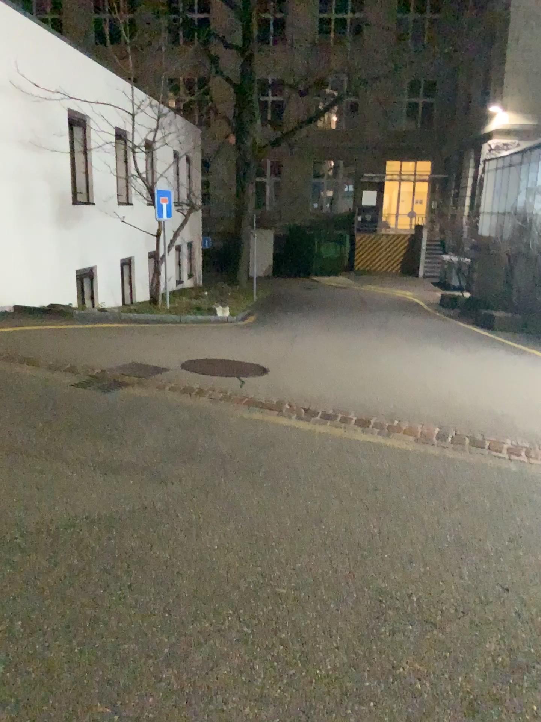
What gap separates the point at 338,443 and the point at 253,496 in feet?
3.80

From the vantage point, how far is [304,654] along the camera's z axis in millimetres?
2322

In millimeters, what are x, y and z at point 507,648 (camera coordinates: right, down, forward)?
(966, 1200, 2436)

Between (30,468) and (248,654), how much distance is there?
6.82 feet

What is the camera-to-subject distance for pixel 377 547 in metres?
3.11

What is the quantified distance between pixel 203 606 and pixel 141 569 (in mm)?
393

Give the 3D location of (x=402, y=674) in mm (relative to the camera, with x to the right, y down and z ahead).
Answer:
(503, 1209, 2260)

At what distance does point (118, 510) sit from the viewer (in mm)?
3309

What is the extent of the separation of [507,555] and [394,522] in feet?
1.98

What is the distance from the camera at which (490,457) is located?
4410mm

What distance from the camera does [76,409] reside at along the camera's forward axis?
16.1 ft

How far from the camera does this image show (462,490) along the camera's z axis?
383 cm

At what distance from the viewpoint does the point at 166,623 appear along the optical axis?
2.43m

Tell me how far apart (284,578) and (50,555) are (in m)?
1.11

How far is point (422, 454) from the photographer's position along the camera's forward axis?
4422 mm

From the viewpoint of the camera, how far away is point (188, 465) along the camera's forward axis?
3.99 m

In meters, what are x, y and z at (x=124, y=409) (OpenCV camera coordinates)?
(-1.21, 0.46, 4.99)

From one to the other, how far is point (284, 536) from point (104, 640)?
3.70 ft
